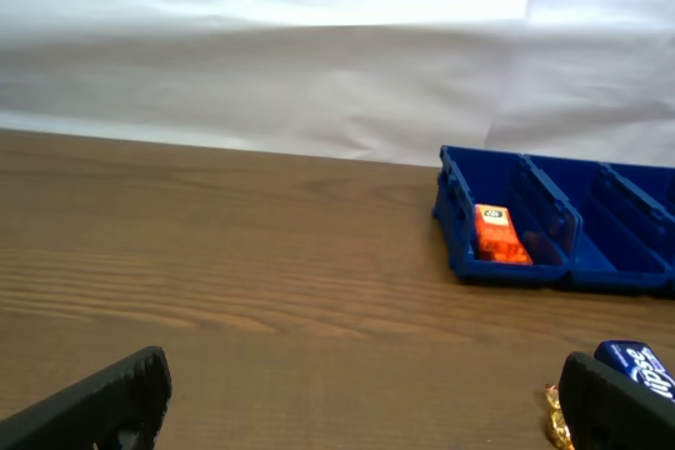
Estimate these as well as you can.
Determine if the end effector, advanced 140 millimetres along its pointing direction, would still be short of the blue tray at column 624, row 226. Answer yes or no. yes
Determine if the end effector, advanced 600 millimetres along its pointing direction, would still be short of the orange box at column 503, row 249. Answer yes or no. no
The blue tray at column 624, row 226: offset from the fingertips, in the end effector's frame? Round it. 27 centimetres to the right, then 12 centimetres down, then 33 centimetres forward
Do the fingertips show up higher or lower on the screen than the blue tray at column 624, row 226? lower
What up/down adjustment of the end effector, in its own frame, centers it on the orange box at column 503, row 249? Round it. 12 centimetres down
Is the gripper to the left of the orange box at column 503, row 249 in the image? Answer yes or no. yes
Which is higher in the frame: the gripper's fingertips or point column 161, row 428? the gripper's fingertips
